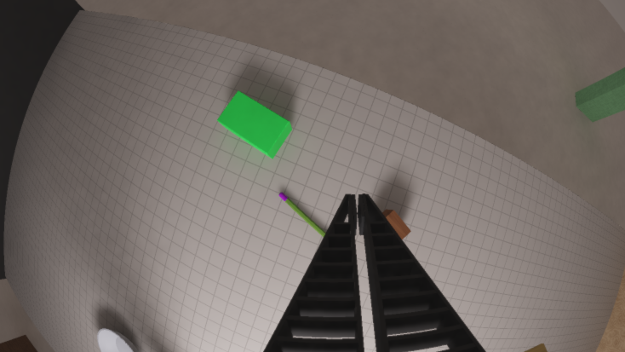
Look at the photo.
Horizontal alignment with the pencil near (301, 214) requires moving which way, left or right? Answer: Left.
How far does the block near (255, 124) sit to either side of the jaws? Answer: Left: 11.6 cm.
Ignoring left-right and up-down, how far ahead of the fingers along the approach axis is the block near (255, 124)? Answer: Approximately 19.0 cm.
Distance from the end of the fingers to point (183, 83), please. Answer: Approximately 37.8 cm.
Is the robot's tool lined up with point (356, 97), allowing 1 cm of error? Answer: Nope.
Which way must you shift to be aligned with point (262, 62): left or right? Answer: Left.
